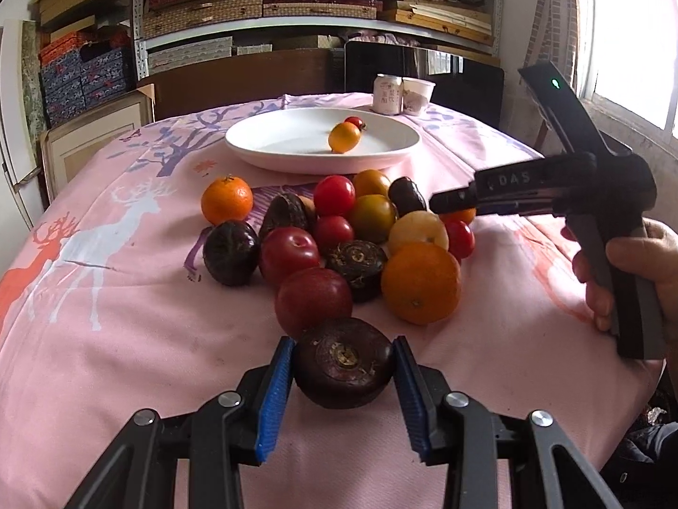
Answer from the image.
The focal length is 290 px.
If you slide a sheet of paper down over the printed photo from its top edge, which of the paper cup or the dark passion fruit near 342,362 gets hidden first?
Answer: The paper cup.
Would the paper cup take up more of the picture if it were relocated to the red tomato near 334,192's position?
Answer: Yes.
A helper must lay a rope straight from the camera to one object. Which requires the longest rope, the red tomato near 334,192 or the paper cup?
Answer: The paper cup.
Trimming the picture strip by strip from its top, does the dark passion fruit near 342,362 survive longer than the red tomato near 334,192?
Answer: Yes.
